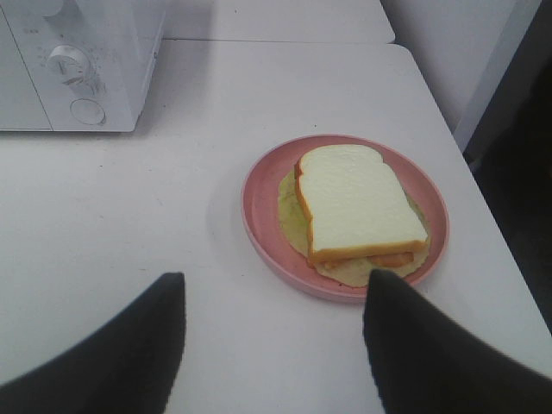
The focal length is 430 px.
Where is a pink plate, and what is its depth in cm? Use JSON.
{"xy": [260, 191], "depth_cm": 45.8}
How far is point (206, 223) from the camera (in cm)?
44.4
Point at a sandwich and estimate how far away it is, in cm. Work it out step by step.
Location: (349, 217)
Edges: (300, 252), (400, 184)
Size in pixels = sqrt((400 - 300)^2 + (252 - 184)^2) = 121 px
Real size: about 12.0 cm
Depth = focal length * real size / size in pixels = 430 * 12.0 / 121 = 42.6 cm
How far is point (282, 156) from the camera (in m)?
0.487
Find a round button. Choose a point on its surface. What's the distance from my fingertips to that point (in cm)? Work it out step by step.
Where the fingertips would meet: at (276, 302), depth: about 12.0 cm
Round button: at (87, 111), depth: about 48.6 cm
Forward = object depth - fingertip depth = 48.6 - 12.0 = 36.6 cm
Right of the fingertips: about -21.1 cm
Down from the fingertips: about -11.9 cm
Straight-line distance = sqrt(forward^2 + right^2 + down^2) = sqrt(36.6^2 + (-21.1)^2 + (-11.9)^2) = 43.9 cm
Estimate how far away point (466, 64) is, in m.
0.581
